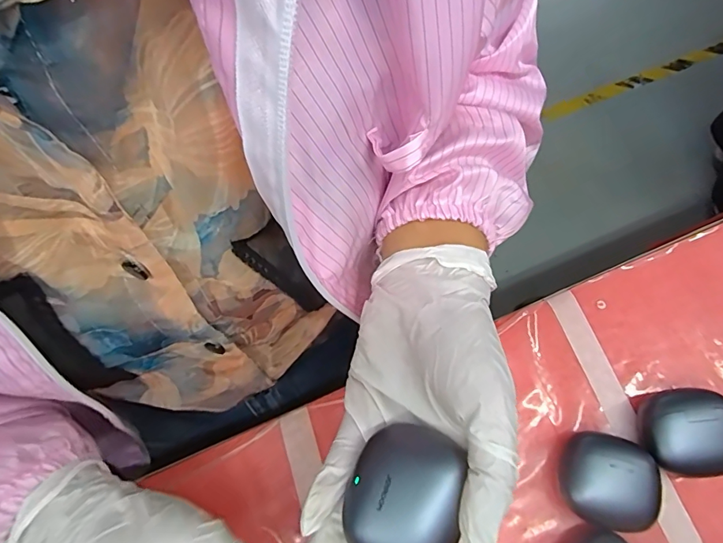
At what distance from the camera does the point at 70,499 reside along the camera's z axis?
0.223 meters

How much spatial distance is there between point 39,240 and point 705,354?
38.5 cm

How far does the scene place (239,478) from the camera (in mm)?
285

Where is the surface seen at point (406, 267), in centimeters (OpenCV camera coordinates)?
(2.3, -0.2, 21.8)

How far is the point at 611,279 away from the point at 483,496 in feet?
0.714

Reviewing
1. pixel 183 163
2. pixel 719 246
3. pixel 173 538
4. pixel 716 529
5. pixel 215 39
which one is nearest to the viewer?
pixel 215 39

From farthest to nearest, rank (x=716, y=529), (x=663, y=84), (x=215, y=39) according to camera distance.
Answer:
1. (x=663, y=84)
2. (x=716, y=529)
3. (x=215, y=39)

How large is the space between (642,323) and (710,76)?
139.5cm

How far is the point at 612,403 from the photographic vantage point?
284 mm

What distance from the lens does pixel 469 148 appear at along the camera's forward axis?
9.37 inches

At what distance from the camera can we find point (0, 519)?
0.725ft

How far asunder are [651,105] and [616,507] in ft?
5.043

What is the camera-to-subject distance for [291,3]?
4.23 inches

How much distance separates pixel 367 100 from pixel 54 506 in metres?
0.241

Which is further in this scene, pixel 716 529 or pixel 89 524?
pixel 716 529

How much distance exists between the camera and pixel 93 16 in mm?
128

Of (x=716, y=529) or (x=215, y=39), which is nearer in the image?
(x=215, y=39)

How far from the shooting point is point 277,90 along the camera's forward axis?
0.398 ft

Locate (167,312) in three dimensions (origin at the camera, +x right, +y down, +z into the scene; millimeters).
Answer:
(-87, 19, 207)

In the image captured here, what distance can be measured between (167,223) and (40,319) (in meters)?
0.067

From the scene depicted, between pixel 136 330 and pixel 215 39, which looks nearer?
pixel 215 39

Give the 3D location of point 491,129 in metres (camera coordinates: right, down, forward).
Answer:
(0.074, -0.080, 0.247)

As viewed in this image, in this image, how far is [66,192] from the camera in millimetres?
164
